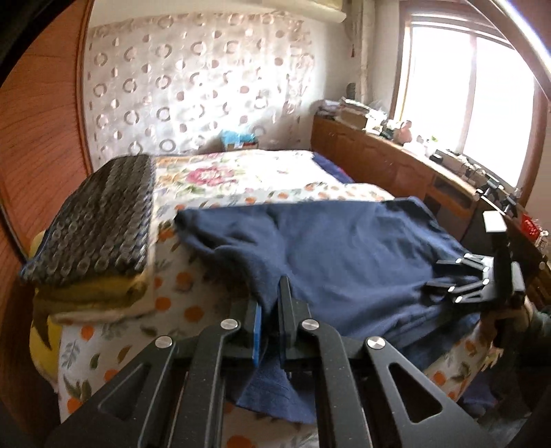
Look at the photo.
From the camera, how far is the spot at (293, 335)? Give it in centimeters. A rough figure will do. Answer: 7
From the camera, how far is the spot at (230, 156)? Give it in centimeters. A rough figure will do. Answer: 127
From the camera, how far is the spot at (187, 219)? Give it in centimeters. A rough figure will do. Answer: 29
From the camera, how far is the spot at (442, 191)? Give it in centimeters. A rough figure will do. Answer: 101
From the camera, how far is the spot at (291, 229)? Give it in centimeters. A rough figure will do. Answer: 30
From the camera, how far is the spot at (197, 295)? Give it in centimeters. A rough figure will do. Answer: 22
